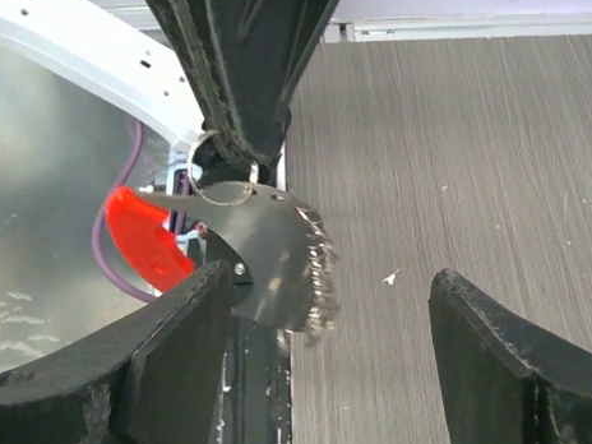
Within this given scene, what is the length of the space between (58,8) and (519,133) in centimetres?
47.2

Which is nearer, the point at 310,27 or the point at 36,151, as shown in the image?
the point at 310,27

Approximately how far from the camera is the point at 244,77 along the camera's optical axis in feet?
0.545

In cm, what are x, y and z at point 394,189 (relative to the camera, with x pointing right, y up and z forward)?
(10.6, 3.5, 58.2)

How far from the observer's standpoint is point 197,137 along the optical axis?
0.454 m

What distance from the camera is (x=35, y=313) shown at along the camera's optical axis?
540 mm

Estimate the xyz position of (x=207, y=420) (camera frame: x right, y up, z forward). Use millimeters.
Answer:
(-20, -46, 129)

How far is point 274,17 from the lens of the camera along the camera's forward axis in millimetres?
179

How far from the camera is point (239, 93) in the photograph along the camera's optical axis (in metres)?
0.165

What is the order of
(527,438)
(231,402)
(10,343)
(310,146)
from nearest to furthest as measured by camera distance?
(527,438)
(231,402)
(10,343)
(310,146)

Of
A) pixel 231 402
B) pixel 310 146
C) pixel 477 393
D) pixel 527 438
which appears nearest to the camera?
pixel 527 438

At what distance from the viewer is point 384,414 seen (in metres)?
0.478

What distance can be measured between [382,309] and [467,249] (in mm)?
108

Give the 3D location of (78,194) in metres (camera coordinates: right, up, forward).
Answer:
(-0.228, 0.029, 0.601)

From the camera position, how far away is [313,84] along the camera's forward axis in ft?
2.156

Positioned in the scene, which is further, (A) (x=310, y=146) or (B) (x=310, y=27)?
(A) (x=310, y=146)

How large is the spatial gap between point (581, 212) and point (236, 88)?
50.4 centimetres

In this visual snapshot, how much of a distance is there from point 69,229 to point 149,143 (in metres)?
0.125

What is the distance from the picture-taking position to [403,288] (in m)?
0.529

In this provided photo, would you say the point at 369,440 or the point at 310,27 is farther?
the point at 369,440

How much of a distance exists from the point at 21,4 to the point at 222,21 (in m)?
0.312

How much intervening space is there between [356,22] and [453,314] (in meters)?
0.691

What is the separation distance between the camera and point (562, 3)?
74.1 cm
